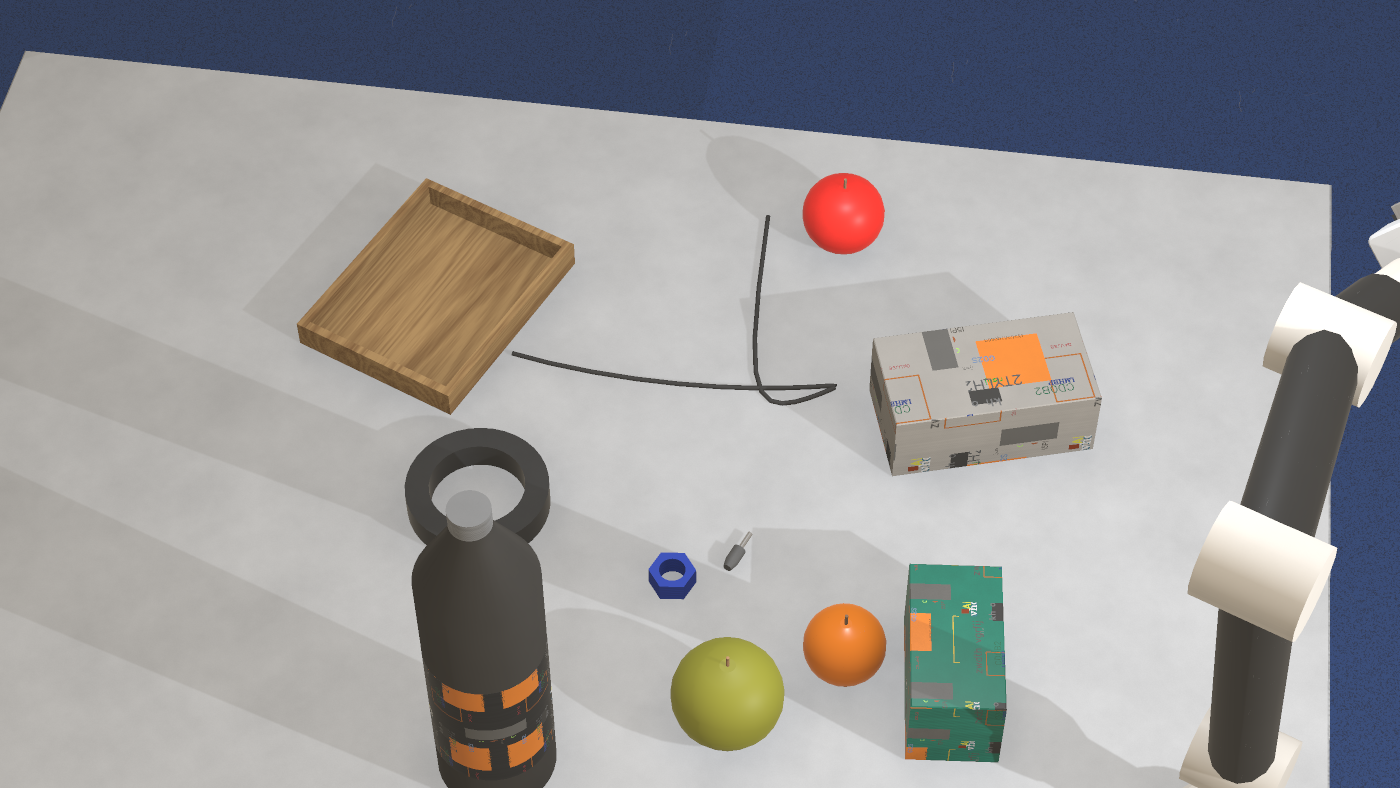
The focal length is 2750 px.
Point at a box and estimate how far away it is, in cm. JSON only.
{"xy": [984, 393], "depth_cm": 216.6}
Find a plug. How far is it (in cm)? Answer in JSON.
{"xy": [736, 554], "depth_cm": 214.0}
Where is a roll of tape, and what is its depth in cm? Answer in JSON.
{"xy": [478, 453], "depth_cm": 219.6}
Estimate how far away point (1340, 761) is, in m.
2.73
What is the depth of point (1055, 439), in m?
2.20
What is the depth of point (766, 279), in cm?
233.0
